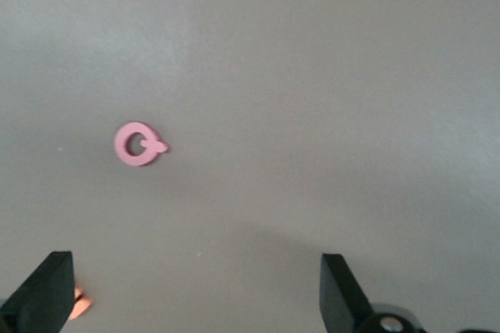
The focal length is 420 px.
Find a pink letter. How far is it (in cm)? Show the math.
Position in the image: (139, 144)
Endpoints: (121, 127), (153, 162)
Size in the image = √((153 − 121)² + (162 − 127)²) = 47 px
Physical size ≈ 3.6 cm
Depth = focal length × physical size / size in the image = 420 × 3.6 / 47 = 32.2 cm
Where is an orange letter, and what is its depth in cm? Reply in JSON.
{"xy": [84, 300], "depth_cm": 32.7}
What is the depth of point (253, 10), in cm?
31.2
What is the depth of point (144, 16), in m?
0.322
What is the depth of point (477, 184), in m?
0.294
